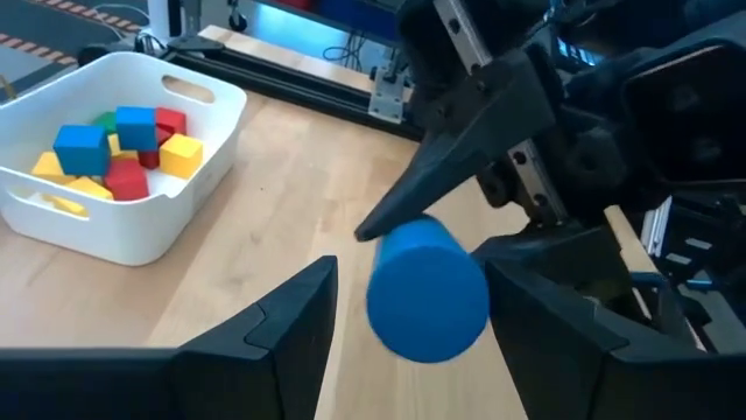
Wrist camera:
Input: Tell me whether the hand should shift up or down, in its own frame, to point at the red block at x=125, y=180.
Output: down
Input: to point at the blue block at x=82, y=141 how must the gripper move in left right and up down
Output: left 0.245 metres; up 0.008 metres
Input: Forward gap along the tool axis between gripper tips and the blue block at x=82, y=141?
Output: 0.202 metres
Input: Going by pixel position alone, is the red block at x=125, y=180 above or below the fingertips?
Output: above
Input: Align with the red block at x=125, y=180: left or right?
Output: left
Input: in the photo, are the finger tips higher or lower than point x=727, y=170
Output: lower
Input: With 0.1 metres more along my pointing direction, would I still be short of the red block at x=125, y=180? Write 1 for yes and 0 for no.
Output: 1
